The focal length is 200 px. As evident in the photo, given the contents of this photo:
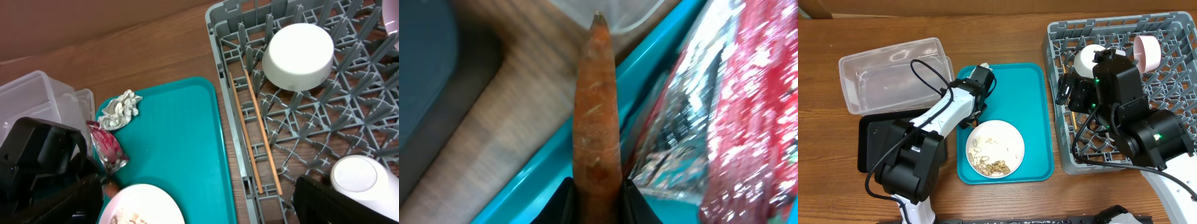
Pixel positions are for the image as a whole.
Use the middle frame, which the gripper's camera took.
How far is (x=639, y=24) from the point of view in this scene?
0.10 meters

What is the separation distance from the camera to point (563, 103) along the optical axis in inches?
4.17

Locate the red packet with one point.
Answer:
(760, 118)

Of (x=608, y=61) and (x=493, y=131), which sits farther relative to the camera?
(x=493, y=131)

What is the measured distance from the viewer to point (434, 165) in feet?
0.38

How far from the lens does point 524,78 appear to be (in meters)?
0.10

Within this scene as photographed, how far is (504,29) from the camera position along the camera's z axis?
10.1 cm

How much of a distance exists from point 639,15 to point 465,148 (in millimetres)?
116

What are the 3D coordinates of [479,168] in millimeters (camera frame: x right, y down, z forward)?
(-68, 31, 114)

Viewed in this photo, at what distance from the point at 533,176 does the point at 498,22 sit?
0.08 metres

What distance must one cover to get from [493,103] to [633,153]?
77 mm

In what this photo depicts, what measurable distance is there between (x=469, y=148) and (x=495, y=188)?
0.03 meters

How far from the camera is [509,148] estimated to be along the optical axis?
111 millimetres

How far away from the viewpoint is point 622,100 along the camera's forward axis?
96mm

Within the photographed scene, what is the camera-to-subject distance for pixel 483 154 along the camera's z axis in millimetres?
112

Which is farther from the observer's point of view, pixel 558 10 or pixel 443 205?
pixel 443 205

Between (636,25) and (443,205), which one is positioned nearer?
(636,25)

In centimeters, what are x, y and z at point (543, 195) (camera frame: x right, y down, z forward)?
(-3.2, 4.7, 11.5)
